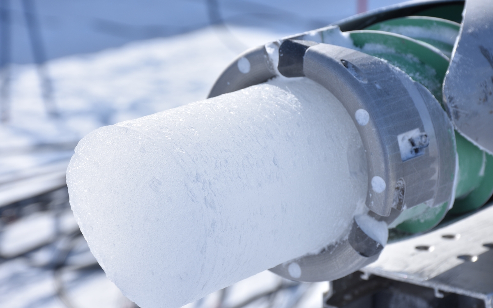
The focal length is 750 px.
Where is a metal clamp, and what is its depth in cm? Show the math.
Pixel: (380, 128)
Edges: (309, 42), (404, 207)
Size in pixels = sqrt((404 - 309)^2 + (207 - 42)^2) = 190 px
Physical size ≈ 12.0 cm
Distance from the camera = focal length * physical size / size in pixels = 750 * 12.0 / 190 = 47.4 cm
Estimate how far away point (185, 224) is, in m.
0.42
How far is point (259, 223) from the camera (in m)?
0.45
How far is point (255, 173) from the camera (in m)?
0.44
